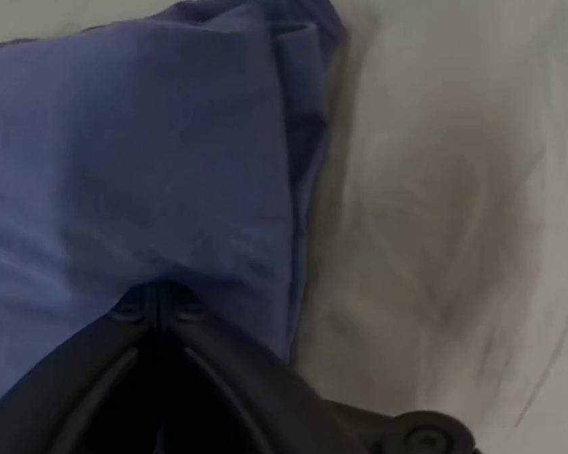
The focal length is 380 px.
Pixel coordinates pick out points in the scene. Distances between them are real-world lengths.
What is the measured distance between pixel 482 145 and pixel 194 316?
8.0cm

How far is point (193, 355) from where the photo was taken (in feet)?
0.26

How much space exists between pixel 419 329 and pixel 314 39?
0.264 feet

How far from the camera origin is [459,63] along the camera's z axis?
3.61 inches

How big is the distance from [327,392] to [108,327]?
0.192 ft

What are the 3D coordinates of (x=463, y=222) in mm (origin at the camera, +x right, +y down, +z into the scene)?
(45, 1, 92)

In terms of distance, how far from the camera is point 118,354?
74 mm

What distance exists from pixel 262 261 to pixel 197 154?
0.107ft

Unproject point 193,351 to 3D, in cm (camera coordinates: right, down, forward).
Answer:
(-1.8, 2.7, 7.9)

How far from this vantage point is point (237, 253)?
0.328 feet

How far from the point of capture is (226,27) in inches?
3.70

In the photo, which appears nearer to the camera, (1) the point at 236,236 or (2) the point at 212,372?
(2) the point at 212,372

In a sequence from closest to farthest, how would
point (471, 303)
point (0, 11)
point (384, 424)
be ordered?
point (384, 424) < point (471, 303) < point (0, 11)

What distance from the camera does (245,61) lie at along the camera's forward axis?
0.307 feet

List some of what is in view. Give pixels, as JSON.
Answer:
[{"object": "soft blue cotton short-sleeved shirt", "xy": [69, 193]}]

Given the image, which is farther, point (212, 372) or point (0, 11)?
point (0, 11)

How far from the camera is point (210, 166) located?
0.10 meters

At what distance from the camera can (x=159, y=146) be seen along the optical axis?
0.09 meters
